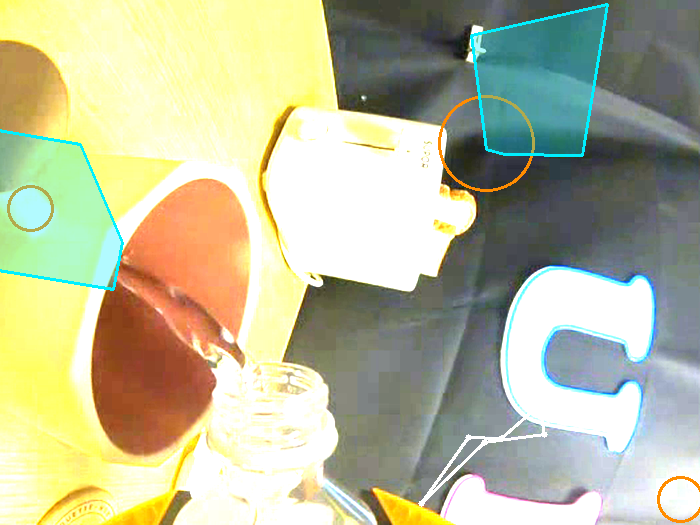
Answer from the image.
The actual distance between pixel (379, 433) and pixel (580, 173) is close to 707 millimeters.
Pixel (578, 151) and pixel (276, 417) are 977 millimeters apart.
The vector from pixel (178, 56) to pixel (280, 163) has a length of 173 millimeters.
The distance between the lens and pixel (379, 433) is 587 millimeters.
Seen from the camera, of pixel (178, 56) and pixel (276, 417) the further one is pixel (178, 56).
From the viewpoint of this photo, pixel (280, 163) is 379 millimeters away.
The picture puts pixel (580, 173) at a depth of 814 millimeters.
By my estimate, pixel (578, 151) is 846 millimeters from the camera.
